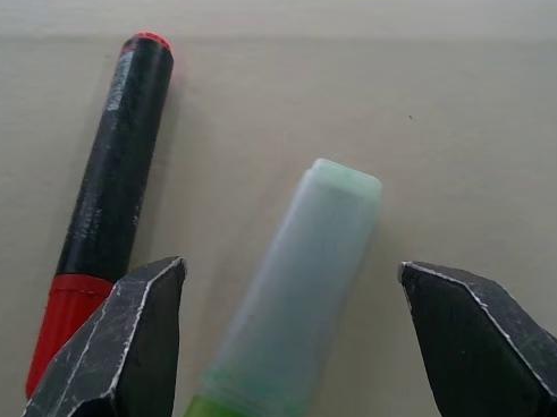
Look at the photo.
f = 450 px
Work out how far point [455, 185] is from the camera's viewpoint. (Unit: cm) 14.1
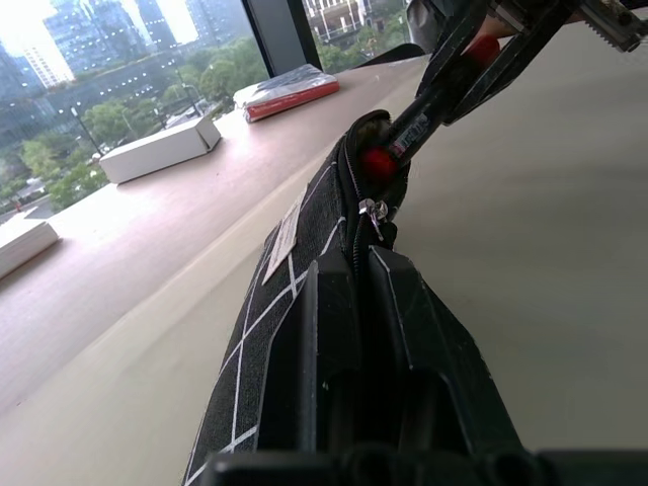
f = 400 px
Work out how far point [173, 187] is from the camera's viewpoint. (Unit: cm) 45.5
